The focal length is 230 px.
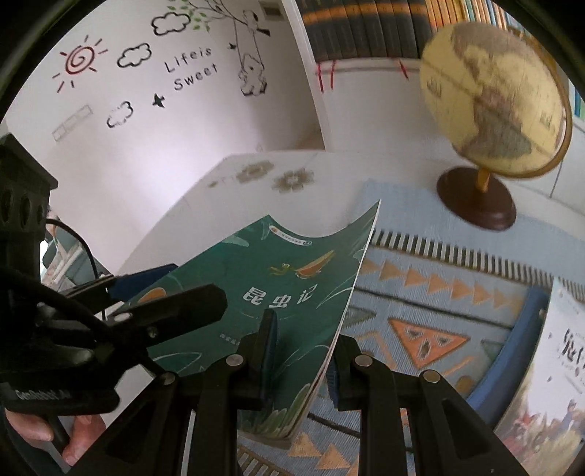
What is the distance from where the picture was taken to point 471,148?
0.520 feet

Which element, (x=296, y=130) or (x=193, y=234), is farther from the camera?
(x=296, y=130)

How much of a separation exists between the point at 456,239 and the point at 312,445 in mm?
266

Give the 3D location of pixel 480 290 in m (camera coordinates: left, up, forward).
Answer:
(-0.193, -0.032, 0.175)

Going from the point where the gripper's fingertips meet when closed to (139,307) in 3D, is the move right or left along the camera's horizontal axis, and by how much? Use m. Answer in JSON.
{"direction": "left", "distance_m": 0.063}

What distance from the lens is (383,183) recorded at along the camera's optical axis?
31.5 cm

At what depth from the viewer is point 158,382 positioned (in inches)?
2.39

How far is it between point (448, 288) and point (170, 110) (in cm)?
154.8

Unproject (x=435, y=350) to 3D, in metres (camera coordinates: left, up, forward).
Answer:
(-0.124, -0.080, 0.160)

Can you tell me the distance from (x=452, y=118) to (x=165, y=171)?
1.42m

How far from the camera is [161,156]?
1073 millimetres

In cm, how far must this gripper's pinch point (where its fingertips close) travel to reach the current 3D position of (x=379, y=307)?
10.8

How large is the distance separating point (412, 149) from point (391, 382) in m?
0.41

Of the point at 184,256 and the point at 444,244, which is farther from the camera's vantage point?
the point at 184,256

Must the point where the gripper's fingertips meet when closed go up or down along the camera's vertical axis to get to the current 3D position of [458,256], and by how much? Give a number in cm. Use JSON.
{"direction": "up", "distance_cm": 4.0}

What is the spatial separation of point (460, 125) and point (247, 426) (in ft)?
0.92

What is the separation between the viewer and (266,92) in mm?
1611

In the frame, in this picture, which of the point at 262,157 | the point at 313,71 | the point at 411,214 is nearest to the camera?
the point at 411,214

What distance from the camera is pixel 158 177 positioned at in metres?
1.10

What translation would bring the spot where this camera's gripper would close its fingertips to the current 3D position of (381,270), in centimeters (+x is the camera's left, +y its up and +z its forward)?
(-9.0, 2.5, 9.8)

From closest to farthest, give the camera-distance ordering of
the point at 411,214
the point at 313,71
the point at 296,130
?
the point at 411,214, the point at 313,71, the point at 296,130

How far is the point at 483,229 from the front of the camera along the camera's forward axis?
0.709ft

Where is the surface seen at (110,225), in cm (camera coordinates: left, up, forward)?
(101.7, 18.8, 92.1)

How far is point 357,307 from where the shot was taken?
209 millimetres

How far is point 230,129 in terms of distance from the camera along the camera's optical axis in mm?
1447

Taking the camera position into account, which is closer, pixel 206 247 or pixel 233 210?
pixel 206 247

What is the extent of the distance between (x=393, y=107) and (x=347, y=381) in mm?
401
